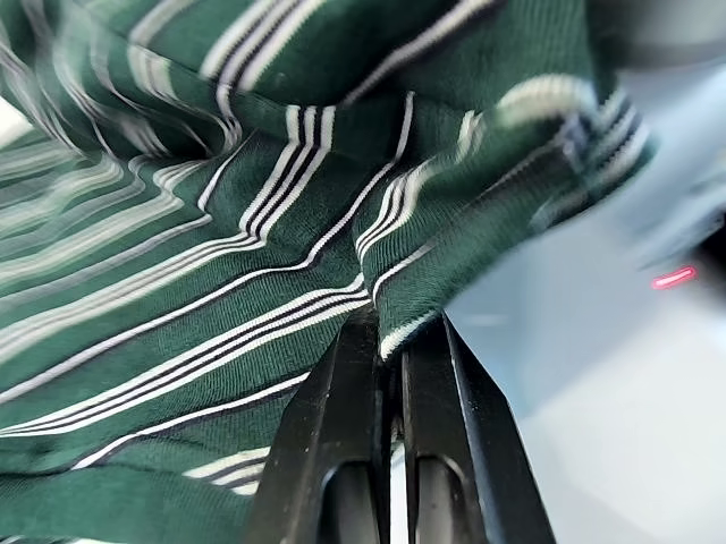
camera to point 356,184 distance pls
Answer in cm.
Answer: 10.6
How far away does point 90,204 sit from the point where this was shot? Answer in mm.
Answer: 156
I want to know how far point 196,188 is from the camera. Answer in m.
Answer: 0.127
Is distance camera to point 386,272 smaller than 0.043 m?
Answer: No
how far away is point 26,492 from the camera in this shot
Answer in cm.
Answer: 10.9
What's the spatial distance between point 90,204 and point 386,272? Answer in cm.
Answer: 15.7
